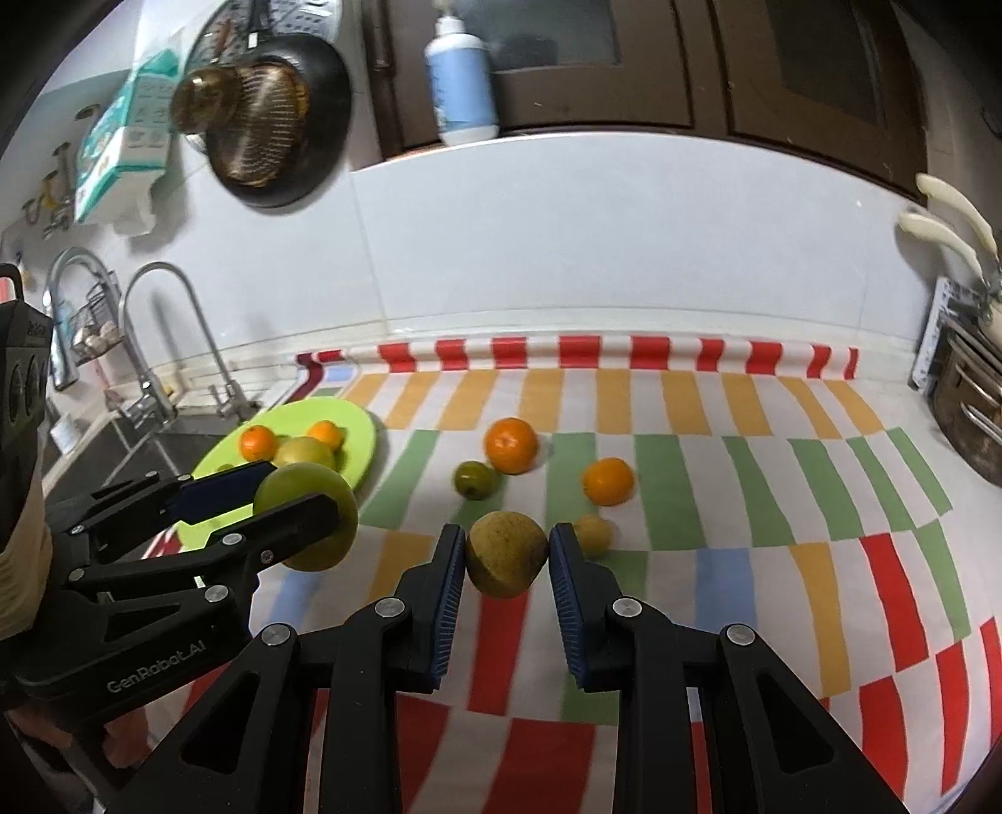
Would a stick that only spans the distance from the camera to the brownish-yellow fruit seen at [506, 553] be long enough to touch the loose oranges from the camera? no
Someone sharing the camera's viewpoint is told to glance toward the striped cloth seen at [783, 501]. With 12 o'clock straight ahead, should they glance nearer 3 o'clock or 9 o'clock? 3 o'clock
